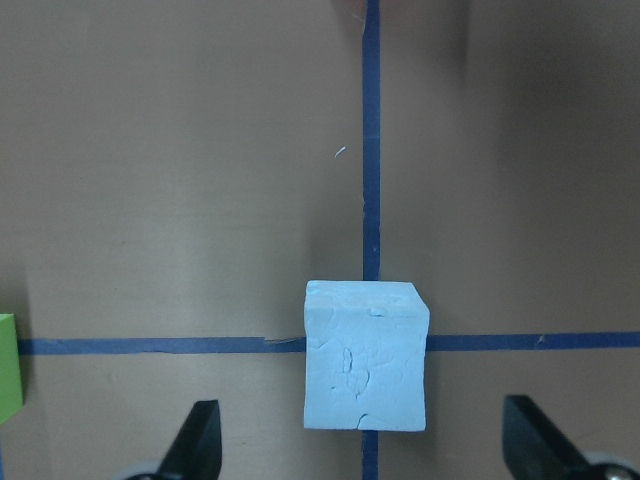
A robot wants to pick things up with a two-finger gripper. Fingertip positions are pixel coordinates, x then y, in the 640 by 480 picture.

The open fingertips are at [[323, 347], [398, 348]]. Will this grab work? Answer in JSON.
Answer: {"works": false, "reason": "too_narrow"}

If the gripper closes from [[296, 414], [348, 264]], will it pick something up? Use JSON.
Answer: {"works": true}

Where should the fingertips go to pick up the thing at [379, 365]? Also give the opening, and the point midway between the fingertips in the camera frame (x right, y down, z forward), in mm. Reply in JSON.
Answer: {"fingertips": [[289, 344], [433, 348]], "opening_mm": 77, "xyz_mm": [21, 56, 248]}

